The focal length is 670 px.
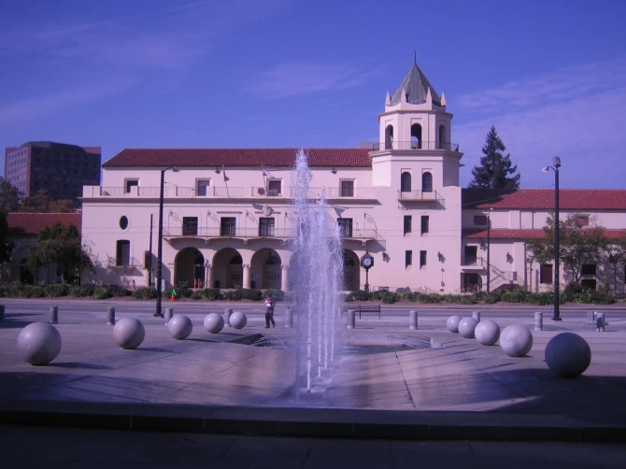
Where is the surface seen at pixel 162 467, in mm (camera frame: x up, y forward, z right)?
(-2338, 6737, -1513)

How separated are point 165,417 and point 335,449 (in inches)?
84.3

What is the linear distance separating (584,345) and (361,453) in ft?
20.5

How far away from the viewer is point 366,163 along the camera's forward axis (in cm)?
6263

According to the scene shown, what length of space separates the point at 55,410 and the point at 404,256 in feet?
171

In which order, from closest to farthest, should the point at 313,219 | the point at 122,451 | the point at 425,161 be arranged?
the point at 122,451
the point at 313,219
the point at 425,161

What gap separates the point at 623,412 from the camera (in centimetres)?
878

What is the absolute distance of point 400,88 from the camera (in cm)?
6225

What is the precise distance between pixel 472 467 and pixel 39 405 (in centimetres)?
548

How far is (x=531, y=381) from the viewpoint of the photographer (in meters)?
11.8

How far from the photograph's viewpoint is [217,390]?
39.7 feet

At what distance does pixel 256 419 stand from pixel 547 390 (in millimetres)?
5329

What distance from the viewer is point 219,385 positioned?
1271 cm

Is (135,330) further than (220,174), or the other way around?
(220,174)

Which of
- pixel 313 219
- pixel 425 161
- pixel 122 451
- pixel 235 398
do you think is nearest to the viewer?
pixel 122 451

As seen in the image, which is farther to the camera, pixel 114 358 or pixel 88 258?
pixel 88 258

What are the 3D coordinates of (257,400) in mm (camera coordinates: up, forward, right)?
(-2900, 11737, -972)

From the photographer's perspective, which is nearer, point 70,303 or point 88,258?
point 70,303

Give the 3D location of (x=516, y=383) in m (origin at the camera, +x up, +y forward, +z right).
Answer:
(-2.63, 11.83, 3.59)

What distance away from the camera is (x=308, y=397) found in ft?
40.5

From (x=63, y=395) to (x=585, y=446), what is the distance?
7.18 metres

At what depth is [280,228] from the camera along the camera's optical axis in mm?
60677

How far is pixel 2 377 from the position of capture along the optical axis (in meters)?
11.4
